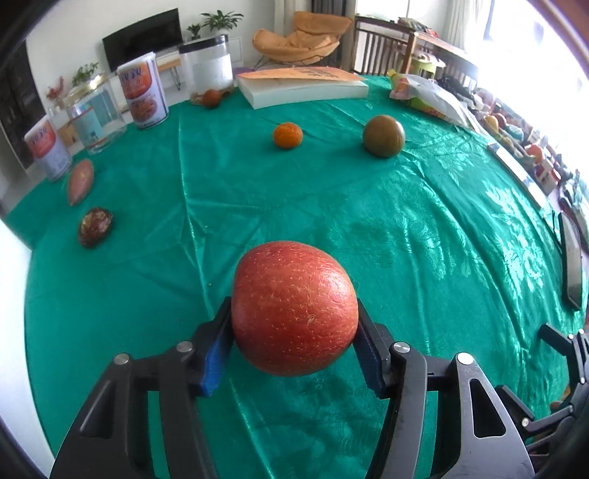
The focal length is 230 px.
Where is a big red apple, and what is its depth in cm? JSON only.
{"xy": [295, 308], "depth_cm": 8.1}
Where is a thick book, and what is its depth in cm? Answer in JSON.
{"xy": [302, 87], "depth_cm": 28.7}
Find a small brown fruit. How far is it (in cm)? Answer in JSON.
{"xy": [212, 98], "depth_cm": 28.5}
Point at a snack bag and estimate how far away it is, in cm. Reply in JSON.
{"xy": [431, 96], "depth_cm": 28.7}
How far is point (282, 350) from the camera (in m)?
0.081
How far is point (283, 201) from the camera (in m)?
0.192
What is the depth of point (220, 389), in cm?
11.4
